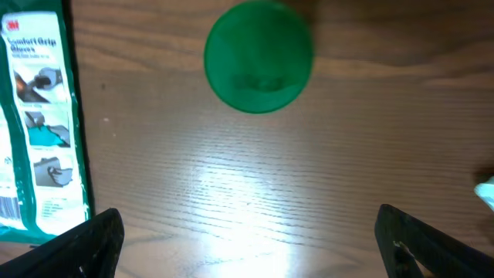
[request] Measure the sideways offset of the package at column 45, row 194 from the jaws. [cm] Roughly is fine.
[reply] 23 centimeters left
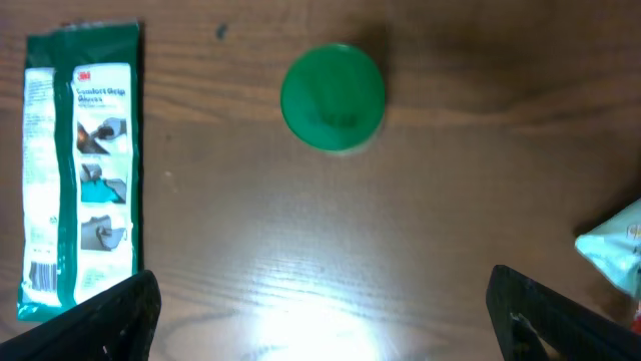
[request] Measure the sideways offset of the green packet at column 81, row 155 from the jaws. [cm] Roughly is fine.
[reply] 23 centimeters left
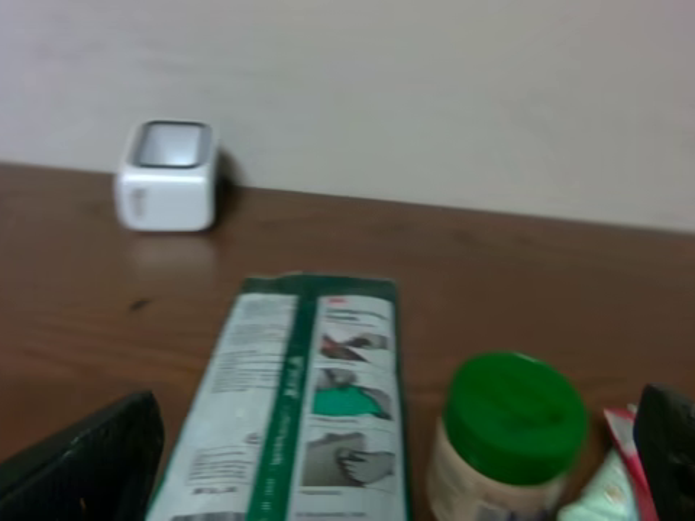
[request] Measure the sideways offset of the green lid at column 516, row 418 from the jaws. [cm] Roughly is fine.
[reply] 6 centimeters right
